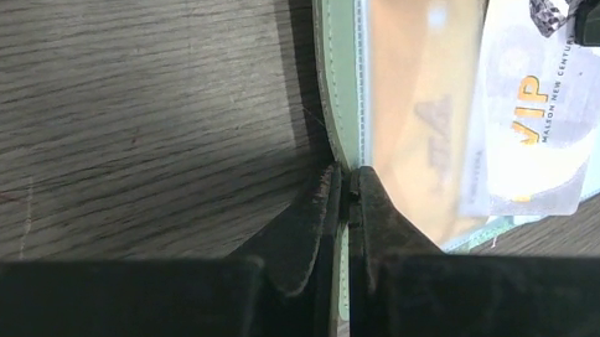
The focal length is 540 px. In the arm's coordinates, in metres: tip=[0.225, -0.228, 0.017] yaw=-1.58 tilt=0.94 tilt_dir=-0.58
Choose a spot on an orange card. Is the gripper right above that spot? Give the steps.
Orange card: pixel (420, 96)
Going straight down, the gripper lands at: (332, 172)
Offset right in the image ~ 0.024 m
Offset up in the image ~ 0.021 m
Image right, in the arm's axes = (cos(yaw), sin(yaw)) = (cos(-1.58), sin(-1.58)) = (-0.009, -1.000)
Image up, in the arm's axes = (-sin(yaw), cos(yaw)) = (1.000, -0.009)
Move = offset right * image right + offset up * image up = 0.024 * (-0.009, -1.000) + 0.021 * (1.000, -0.009) = (0.021, -0.024) m
New position = tip + move = (0.225, -0.228) + (0.021, -0.024) = (0.246, -0.252) m
Distance to move = sqrt(0.021**2 + (-0.024)**2) = 0.032 m
Lined up (within 0.02 m)? 0.032 >= 0.02, so no
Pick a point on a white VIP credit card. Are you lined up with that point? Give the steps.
White VIP credit card: pixel (538, 108)
Going straight down, the gripper lands at: (332, 172)
Offset right in the image ~ 0.071 m
Offset up in the image ~ 0.015 m
Image right, in the arm's axes = (cos(yaw), sin(yaw)) = (cos(-1.58), sin(-1.58)) = (-0.009, -1.000)
Image up, in the arm's axes = (-sin(yaw), cos(yaw)) = (1.000, -0.009)
Move = offset right * image right + offset up * image up = 0.071 * (-0.009, -1.000) + 0.015 * (1.000, -0.009) = (0.014, -0.071) m
New position = tip + move = (0.225, -0.228) + (0.014, -0.071) = (0.239, -0.299) m
Distance to move = sqrt(0.014**2 + (-0.071)**2) = 0.072 m
Lined up (within 0.02 m)? 0.072 >= 0.02, so no
